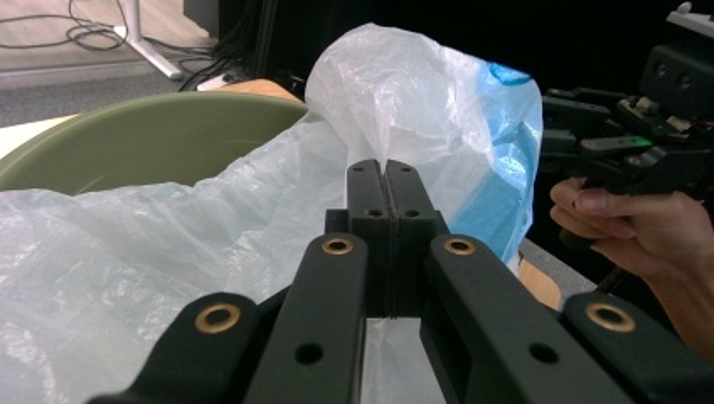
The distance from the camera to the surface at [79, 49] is 164 centimetres.
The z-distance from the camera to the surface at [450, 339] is 7 centimetres.
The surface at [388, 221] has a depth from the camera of 8 centimetres.
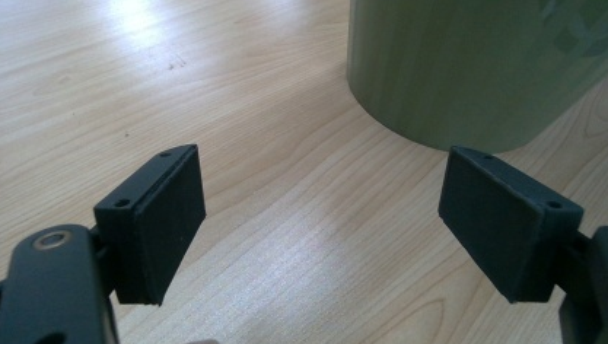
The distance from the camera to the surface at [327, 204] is 19 centimetres.
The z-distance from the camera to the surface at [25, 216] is 18 centimetres.
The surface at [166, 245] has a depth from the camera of 8 centimetres.
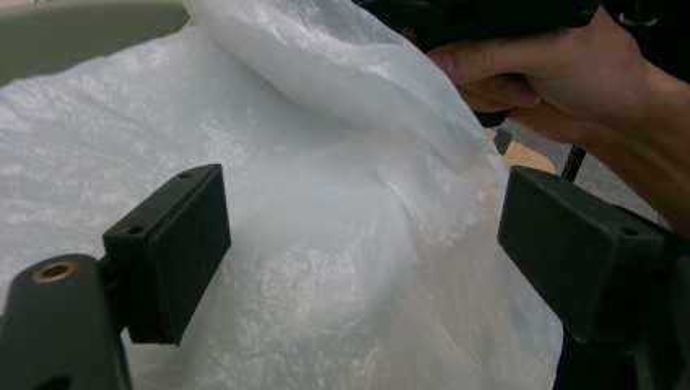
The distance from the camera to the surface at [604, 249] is 7 centimetres.
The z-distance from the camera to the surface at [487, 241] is 13 centimetres.
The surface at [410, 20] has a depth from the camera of 14 centimetres.
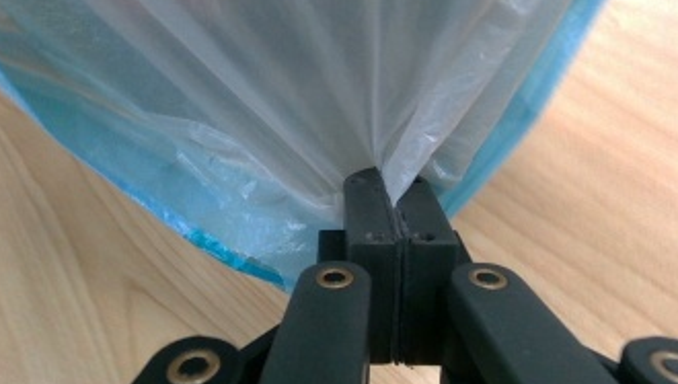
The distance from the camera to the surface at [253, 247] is 15 centimetres.
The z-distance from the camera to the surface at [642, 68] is 22 centimetres.
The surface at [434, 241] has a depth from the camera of 8 centimetres.
